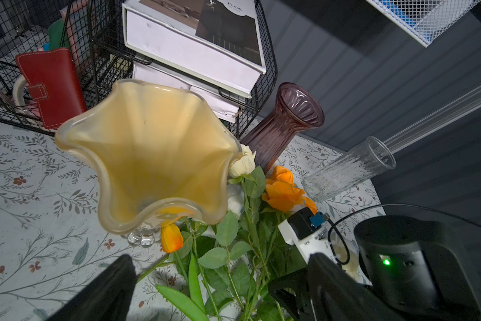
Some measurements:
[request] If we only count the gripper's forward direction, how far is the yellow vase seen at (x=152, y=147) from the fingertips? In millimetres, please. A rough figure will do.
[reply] 149
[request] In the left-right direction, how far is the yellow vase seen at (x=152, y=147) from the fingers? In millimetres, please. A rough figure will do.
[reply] 83 left
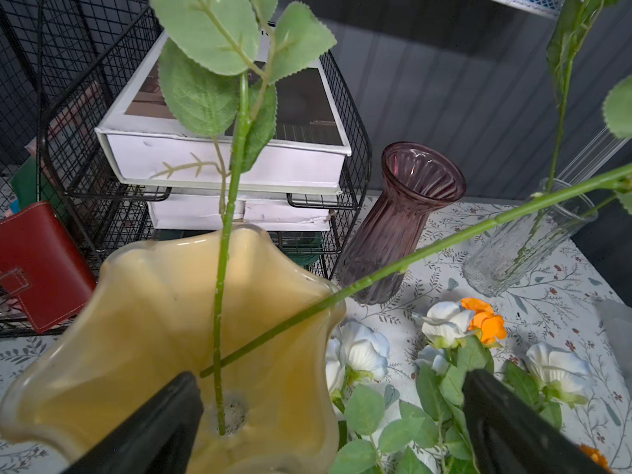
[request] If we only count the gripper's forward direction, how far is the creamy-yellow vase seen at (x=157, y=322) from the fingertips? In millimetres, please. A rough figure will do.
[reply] 71
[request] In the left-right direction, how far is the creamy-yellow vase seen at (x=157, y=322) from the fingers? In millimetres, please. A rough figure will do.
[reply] 112 left
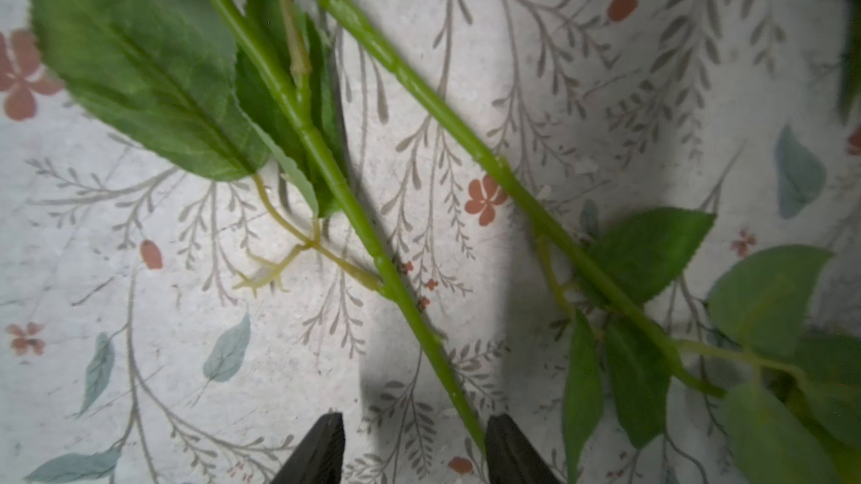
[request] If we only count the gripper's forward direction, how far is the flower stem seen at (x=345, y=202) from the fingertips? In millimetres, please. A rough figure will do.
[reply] 23
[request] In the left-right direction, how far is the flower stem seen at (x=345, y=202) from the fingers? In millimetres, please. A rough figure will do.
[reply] 22 left
